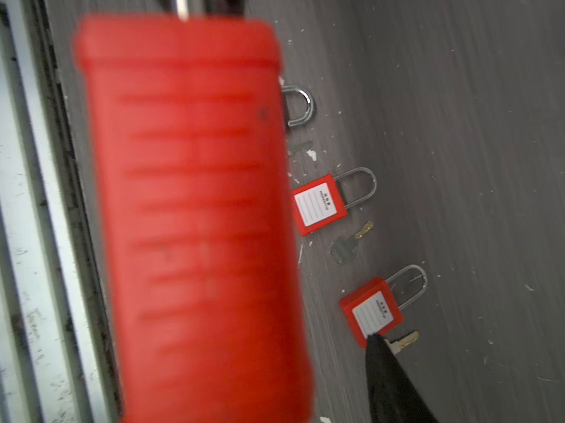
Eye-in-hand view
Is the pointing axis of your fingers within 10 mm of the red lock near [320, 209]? No
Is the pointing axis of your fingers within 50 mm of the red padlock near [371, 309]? No
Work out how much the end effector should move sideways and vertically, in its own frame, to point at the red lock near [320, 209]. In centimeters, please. Right by 0.2 cm, down by 2.8 cm
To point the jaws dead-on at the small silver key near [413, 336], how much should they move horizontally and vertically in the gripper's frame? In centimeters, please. Right by 9.2 cm, down by 14.6 cm
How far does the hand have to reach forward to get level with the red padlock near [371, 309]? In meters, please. 0.104 m
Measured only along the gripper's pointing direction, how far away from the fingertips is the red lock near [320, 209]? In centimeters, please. 14.0 cm
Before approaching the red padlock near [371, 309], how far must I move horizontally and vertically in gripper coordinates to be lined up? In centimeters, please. Right by 4.6 cm, down by 10.3 cm
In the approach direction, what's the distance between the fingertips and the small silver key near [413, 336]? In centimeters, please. 11.1 cm
